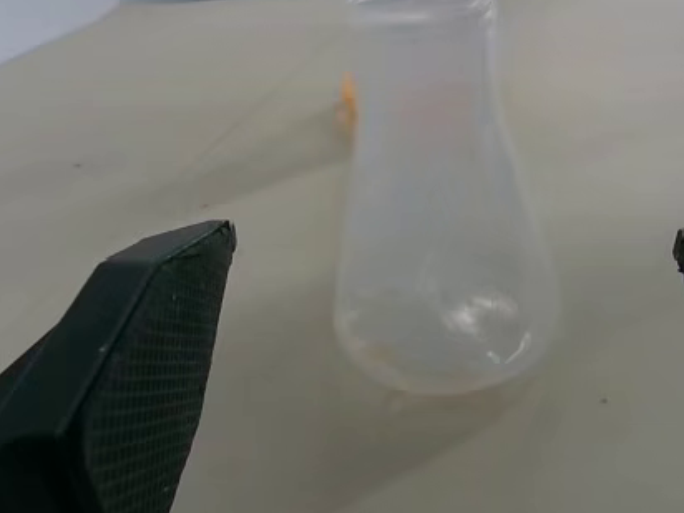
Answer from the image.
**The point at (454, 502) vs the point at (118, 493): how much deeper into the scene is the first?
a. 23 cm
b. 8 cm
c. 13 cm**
c

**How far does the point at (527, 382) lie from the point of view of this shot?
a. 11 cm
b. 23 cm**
b

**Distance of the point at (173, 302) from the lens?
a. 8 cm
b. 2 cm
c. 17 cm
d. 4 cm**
a

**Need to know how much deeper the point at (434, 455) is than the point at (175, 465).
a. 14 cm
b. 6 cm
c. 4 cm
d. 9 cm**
a

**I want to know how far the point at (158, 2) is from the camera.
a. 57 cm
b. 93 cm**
b

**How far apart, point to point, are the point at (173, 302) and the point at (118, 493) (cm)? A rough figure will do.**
2 cm

